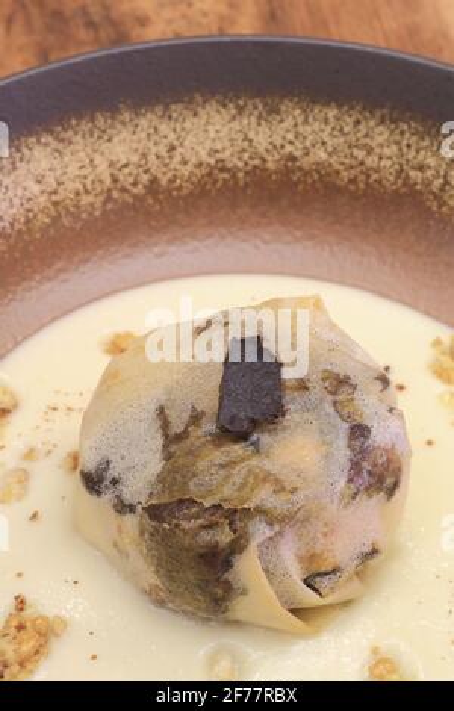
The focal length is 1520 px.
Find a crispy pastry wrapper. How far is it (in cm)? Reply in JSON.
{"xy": [248, 484], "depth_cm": 33.1}
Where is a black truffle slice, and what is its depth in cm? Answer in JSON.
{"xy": [248, 388], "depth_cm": 33.8}
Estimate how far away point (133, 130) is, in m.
0.437
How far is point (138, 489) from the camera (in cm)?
33.9
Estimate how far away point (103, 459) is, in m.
0.348
